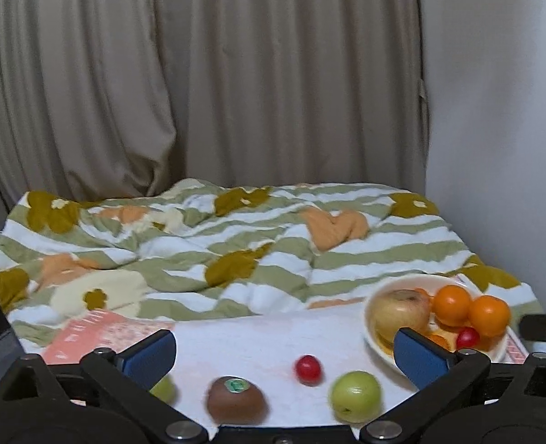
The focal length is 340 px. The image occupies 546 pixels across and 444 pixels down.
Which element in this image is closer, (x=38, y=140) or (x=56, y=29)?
(x=56, y=29)

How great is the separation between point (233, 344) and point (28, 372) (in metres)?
0.359

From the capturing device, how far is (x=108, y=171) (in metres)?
1.354

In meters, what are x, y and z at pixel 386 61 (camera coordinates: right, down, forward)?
(0.481, -0.707, 1.308)

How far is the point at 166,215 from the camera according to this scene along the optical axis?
1187 millimetres

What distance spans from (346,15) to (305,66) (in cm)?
29.4

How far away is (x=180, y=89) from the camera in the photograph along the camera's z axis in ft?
4.343

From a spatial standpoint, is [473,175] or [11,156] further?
[11,156]

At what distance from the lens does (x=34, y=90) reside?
117.6 centimetres

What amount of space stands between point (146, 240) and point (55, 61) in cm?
93.1

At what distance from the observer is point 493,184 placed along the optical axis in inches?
37.10

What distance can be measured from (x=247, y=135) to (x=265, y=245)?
2.201 ft

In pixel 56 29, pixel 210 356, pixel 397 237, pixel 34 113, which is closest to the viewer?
pixel 210 356

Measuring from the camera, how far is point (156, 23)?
46.39 inches

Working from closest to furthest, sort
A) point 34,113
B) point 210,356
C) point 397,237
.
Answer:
point 210,356
point 397,237
point 34,113

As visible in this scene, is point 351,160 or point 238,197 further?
point 351,160

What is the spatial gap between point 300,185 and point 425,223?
0.611 metres

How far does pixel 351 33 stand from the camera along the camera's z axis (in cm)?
127.0

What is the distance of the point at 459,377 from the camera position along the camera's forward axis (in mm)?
76

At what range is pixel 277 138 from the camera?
1.479 meters

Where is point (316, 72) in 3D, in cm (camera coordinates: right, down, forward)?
(17.8, -63.9, 134.8)

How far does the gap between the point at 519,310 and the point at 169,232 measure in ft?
3.376

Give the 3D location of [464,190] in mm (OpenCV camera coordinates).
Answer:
(703, -130, 1118)
